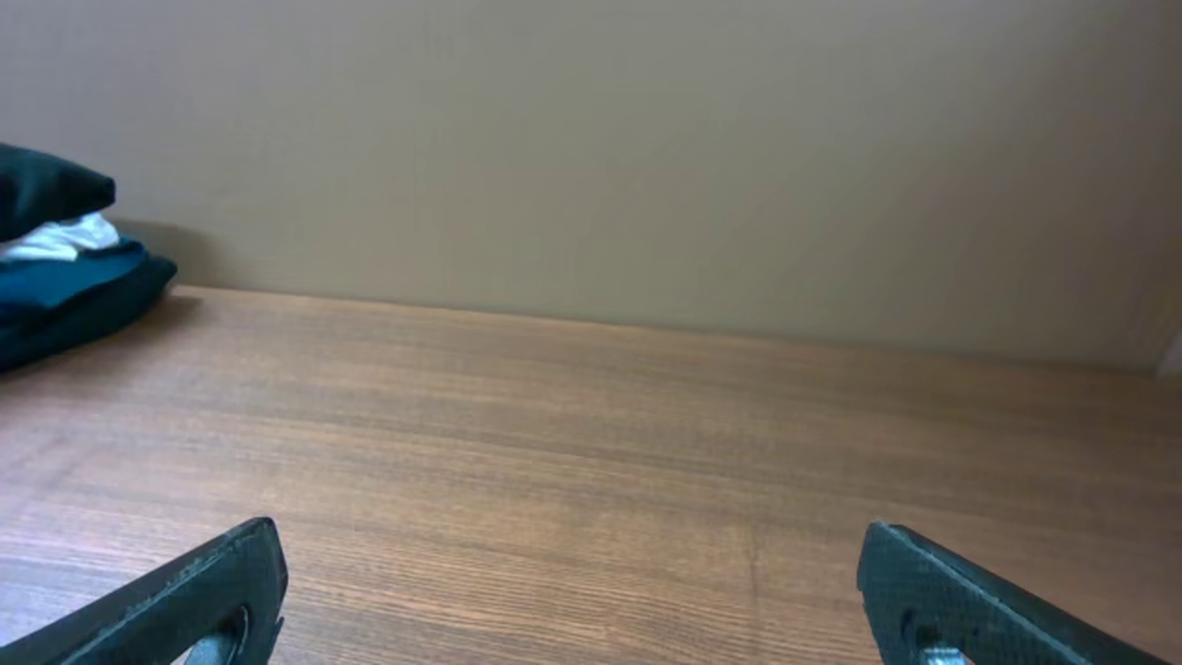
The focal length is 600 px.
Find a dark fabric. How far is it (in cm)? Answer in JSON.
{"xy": [108, 305], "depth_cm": 56.1}
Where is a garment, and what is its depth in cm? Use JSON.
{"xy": [50, 242], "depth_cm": 51.7}
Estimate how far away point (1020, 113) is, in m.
0.51
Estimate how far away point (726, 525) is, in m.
0.37
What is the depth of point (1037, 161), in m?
0.52
